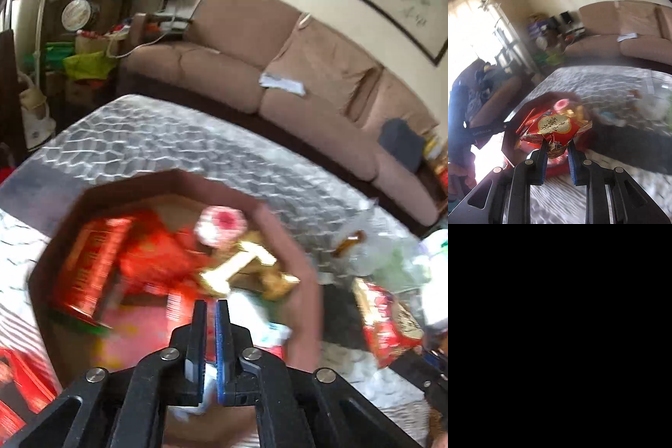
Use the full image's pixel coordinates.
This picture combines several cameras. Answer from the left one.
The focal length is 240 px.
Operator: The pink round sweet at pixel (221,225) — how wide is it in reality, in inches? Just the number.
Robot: 1.9
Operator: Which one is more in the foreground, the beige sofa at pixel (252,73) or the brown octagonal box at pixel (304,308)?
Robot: brown octagonal box
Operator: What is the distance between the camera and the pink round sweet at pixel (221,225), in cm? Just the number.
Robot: 24.5
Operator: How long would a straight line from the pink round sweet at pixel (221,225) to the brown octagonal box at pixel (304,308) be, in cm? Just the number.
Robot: 12.4
